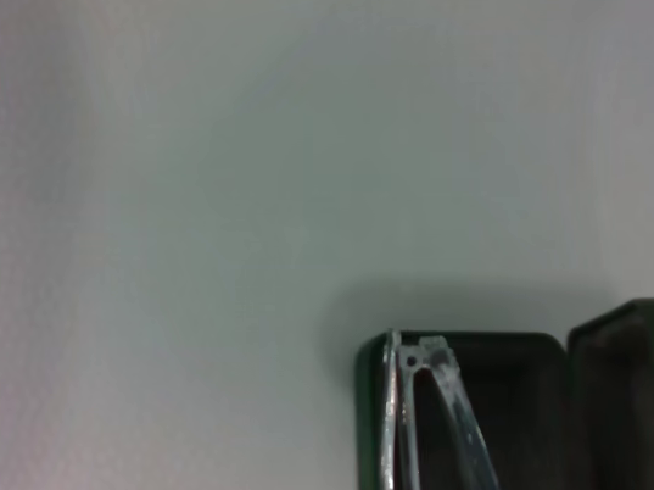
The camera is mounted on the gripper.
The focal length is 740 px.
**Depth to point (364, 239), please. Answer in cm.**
The camera is 23.1 centimetres from point (364, 239).

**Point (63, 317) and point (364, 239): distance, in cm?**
I get 9.1 centimetres.

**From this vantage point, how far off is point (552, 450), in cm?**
Approximately 20.6 centimetres.

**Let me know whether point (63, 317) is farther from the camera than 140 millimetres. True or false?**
True.

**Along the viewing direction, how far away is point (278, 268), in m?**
It's 0.221 metres away.

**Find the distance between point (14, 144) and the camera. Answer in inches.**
8.3 inches.

